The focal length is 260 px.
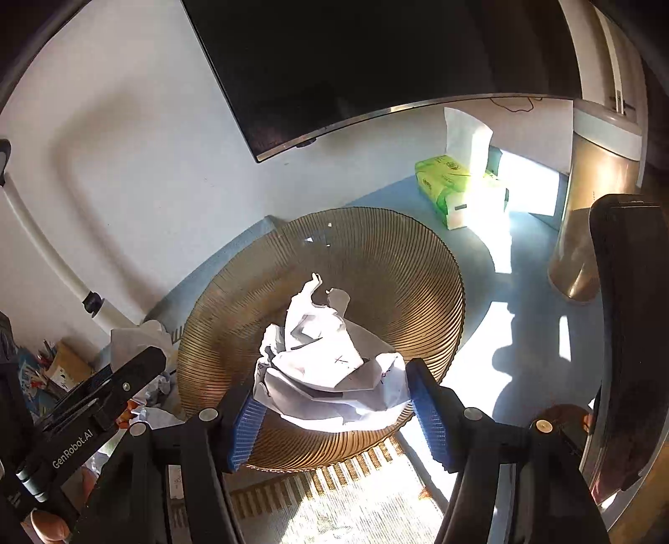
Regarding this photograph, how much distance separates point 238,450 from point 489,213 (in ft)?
1.24

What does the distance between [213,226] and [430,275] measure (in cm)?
34.2

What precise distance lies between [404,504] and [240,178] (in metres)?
0.44

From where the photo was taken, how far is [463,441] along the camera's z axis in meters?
0.06

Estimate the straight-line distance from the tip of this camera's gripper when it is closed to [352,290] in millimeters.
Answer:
161

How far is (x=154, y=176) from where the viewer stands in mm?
283

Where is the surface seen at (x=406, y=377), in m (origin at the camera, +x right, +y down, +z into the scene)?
(0.030, 0.035, 0.107)

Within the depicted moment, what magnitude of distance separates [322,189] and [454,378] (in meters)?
0.35

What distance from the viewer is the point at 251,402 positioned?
8.8 centimetres

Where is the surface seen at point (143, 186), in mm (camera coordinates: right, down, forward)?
(-296, -168, 282)

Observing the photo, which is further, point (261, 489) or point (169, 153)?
point (169, 153)

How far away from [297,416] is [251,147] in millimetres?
276

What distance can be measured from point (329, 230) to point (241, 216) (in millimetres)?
182

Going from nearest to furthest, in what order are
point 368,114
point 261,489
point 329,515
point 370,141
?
point 329,515 < point 261,489 < point 368,114 < point 370,141

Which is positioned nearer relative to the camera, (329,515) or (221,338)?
(329,515)

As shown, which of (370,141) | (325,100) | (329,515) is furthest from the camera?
(370,141)

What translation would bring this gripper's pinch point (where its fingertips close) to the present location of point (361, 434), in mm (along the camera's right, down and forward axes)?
(13, 45, 8)

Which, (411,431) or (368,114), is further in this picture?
(368,114)

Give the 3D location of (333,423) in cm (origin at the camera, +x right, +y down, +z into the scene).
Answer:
(-0.2, 5.2, 9.8)

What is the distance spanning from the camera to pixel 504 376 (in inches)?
7.22

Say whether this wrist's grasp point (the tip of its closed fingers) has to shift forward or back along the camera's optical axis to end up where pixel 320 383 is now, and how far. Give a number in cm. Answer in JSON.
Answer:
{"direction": "back", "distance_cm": 3.5}

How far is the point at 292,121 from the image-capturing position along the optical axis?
0.784 ft

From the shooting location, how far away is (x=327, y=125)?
0.26 metres

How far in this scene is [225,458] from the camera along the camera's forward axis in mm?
61

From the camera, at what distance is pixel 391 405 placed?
10.1 centimetres

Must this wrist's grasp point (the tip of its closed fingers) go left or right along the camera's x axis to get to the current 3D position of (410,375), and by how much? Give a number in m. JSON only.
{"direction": "right", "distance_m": 0.030}

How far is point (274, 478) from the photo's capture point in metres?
0.18
